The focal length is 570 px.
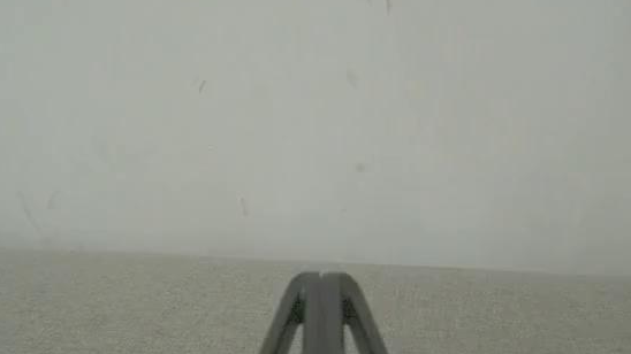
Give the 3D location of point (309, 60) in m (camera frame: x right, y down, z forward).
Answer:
(-0.007, -0.107, 0.533)

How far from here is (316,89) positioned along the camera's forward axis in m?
0.542

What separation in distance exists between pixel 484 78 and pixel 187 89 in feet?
0.926

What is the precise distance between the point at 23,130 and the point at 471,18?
1.566 ft

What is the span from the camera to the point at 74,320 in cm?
37.8

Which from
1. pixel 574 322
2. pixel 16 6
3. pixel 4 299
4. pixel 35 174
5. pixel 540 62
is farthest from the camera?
pixel 35 174

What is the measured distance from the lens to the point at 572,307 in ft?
1.246

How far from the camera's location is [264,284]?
16.63 inches

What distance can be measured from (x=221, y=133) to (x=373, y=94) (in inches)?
6.25

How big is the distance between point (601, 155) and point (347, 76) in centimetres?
24.4

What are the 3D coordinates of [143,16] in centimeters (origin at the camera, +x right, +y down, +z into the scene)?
(-16.3, -15.0, 54.7)

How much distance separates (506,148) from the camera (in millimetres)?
530

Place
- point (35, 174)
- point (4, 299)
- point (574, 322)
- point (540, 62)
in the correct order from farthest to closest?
point (35, 174), point (540, 62), point (4, 299), point (574, 322)

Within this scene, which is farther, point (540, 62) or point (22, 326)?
point (540, 62)

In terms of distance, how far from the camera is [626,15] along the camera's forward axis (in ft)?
1.532

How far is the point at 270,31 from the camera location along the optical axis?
1.737ft

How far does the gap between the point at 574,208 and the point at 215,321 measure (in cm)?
36.2

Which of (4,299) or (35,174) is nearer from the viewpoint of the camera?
(4,299)

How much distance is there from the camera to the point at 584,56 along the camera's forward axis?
486 mm

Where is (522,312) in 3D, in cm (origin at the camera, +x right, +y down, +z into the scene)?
(13.9, 9.1, 37.5)

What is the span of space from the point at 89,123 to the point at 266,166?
19.4cm

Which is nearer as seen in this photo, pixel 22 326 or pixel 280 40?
pixel 22 326

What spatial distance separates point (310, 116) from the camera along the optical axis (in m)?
0.554
